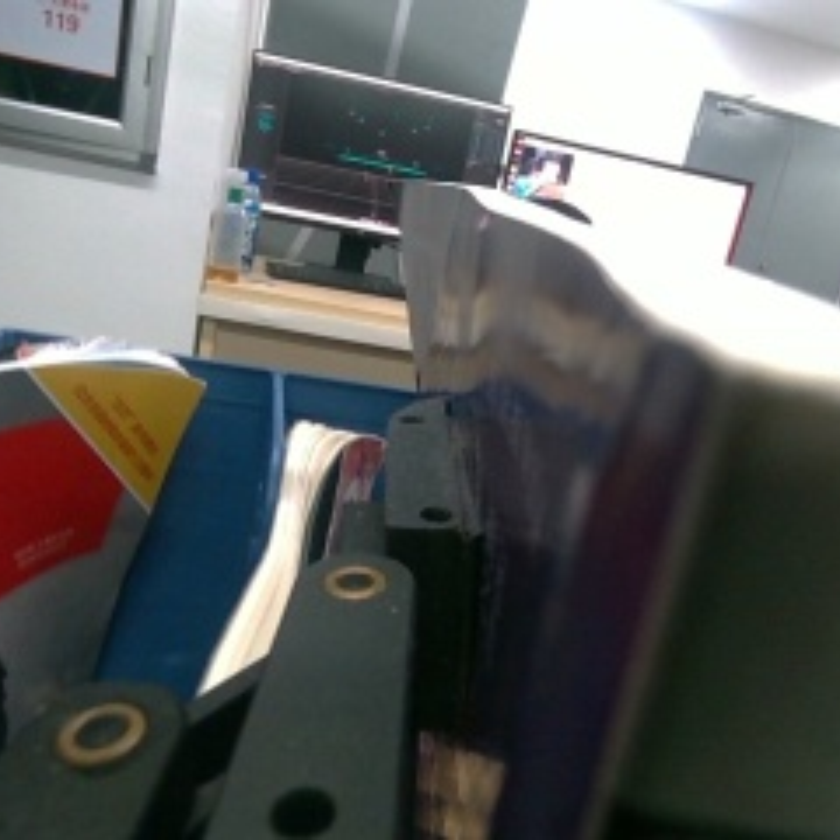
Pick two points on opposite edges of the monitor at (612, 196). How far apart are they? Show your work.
Real size ~ 60.2 cm
Opposite edges: (506, 171), (738, 226)
Apparent size = sqrt((738 - 506)**2 + (226 - 171)**2) = 238 px
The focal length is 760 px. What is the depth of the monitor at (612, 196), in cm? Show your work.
Distance = focal length * real size / apparent size = 760 * 60.2 / 238 = 192.2 cm
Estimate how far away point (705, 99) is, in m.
4.572
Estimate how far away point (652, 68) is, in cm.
438.2
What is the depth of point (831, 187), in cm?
482.5
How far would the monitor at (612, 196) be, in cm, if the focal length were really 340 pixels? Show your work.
Distance = focal length * real size / apparent size = 340 * 60.2 / 238 = 86.0 cm
